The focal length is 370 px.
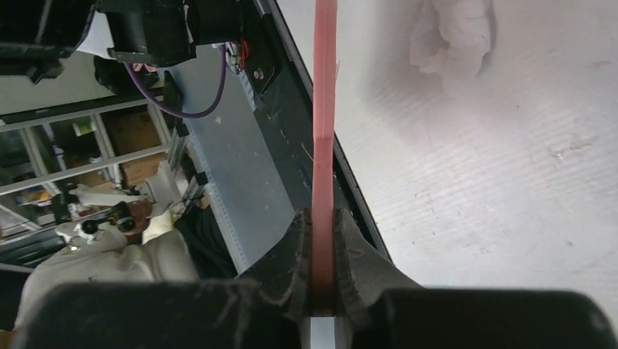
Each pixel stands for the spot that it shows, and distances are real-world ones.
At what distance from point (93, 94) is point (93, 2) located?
268.2 centimetres

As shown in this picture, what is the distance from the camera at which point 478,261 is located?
0.267 m

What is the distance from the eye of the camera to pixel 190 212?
3.797 feet

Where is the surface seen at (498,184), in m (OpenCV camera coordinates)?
(0.126, 0.006, 0.234)

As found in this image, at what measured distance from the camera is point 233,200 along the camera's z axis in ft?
2.425

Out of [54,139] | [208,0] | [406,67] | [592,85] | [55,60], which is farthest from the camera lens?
[54,139]

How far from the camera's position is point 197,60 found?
66.0 cm

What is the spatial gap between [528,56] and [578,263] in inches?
4.89

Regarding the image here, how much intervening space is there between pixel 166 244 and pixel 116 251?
164 mm

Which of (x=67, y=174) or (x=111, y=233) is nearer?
(x=111, y=233)

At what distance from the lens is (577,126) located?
18.4 cm

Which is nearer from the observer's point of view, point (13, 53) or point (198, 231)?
point (13, 53)

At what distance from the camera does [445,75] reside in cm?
24.2

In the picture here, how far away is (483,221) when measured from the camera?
25.3 centimetres

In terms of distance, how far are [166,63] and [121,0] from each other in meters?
0.071

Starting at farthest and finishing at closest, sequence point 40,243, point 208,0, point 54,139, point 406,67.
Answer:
point 40,243 → point 54,139 → point 208,0 → point 406,67

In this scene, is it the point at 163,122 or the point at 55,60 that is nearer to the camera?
the point at 55,60

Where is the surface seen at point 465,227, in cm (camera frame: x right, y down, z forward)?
(11.8, 4.0, 26.8)

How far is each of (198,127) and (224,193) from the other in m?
0.152

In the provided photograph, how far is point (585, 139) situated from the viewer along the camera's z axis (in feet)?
0.601

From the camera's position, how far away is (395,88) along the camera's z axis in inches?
11.19

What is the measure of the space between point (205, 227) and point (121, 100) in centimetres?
182.9

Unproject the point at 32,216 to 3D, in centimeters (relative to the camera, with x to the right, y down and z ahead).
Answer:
(-194.0, 29.4, 264.8)
